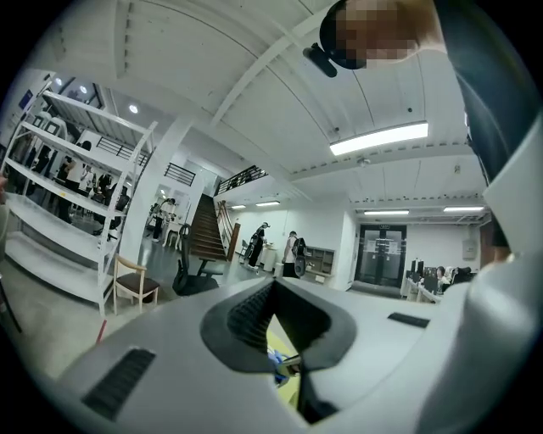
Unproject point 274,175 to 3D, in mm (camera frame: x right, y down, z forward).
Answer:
(47, -866, 2636)

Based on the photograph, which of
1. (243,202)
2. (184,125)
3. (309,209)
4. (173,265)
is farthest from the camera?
(243,202)

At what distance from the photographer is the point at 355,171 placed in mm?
2157

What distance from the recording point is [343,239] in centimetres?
286.4

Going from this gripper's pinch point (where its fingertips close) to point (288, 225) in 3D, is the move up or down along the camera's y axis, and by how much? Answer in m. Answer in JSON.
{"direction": "down", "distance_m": 0.211}

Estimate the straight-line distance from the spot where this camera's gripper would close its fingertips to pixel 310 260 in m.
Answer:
3.257

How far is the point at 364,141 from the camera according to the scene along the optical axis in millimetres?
1107

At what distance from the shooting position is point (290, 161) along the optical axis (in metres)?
2.415

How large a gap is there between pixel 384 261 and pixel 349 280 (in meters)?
1.515

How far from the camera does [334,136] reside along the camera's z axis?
5.160 feet

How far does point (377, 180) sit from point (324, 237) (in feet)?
5.890

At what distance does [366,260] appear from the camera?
4.104 m

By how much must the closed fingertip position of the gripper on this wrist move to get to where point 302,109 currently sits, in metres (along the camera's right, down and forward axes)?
(0.370, -1.397, 1.195)

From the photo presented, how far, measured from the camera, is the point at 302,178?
258.9 centimetres

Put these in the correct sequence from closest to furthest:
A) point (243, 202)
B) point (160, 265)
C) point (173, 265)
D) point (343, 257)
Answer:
point (160, 265)
point (173, 265)
point (343, 257)
point (243, 202)

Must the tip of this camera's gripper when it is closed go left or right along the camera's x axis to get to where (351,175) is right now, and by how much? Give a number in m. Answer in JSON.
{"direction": "right", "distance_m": 1.609}

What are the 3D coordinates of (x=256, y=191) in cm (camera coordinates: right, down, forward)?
(-52.2, -85.5, 420.8)

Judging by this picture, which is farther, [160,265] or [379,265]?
[379,265]

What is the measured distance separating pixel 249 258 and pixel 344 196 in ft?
10.657

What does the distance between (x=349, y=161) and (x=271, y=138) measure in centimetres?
139.3

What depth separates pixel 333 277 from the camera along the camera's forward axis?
102.39 inches

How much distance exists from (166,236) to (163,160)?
257.6 cm

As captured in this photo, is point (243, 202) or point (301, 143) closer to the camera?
point (301, 143)

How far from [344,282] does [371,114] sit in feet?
12.605

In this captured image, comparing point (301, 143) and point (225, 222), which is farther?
point (225, 222)

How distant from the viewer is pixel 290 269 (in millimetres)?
2743

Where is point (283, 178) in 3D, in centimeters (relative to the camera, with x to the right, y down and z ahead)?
(25.6, -84.8, 275.4)
